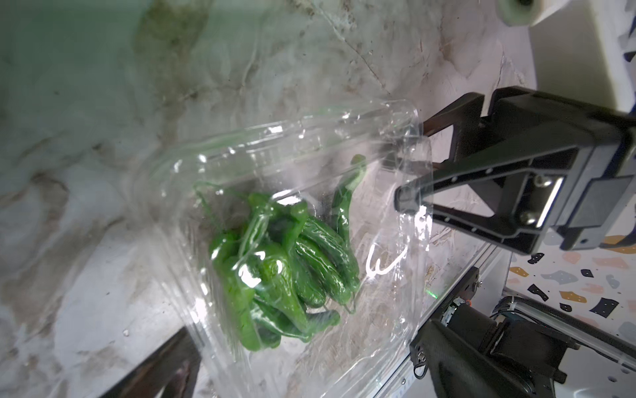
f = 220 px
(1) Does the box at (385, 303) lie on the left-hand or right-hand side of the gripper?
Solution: Right
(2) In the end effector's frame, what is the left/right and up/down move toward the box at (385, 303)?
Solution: 8.6 centimetres to the right, then 13.5 centimetres down
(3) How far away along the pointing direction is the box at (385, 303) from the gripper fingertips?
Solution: Roughly 13.0 centimetres
